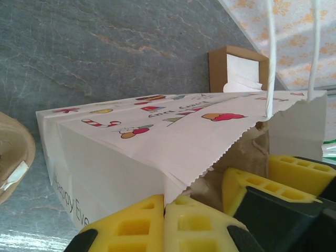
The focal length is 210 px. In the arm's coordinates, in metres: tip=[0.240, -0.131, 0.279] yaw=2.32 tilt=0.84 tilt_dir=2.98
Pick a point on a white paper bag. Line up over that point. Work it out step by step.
White paper bag: at (131, 157)
Going straight down, the gripper lands at: (48, 154)
Offset right in the picture ≈ -0.008 m (measured in the arm's xy plane; from this camera angle, the point appears right of the landing spot)
Offset up in the picture ≈ 0.020 m
Picture right, in the arm's axes = (cos(yaw), sin(yaw)) = (cos(2.32), sin(2.32)) = (-0.681, 0.732)
Picture up, in the arm's axes = (-sin(yaw), cos(yaw)) = (-0.732, -0.681)
Move = offset right × picture right + offset up × picture up = -0.008 × (-0.681, 0.732) + 0.020 × (-0.732, -0.681) = (-0.009, -0.019) m
Target = tip + move = (0.240, -0.131) + (-0.009, -0.019) = (0.231, -0.150) m
Distance to move = √((-0.009)² + (-0.019)²) = 0.021 m
Lined up to begin with (within 0.02 m)? 0.021 ≥ 0.02, so no
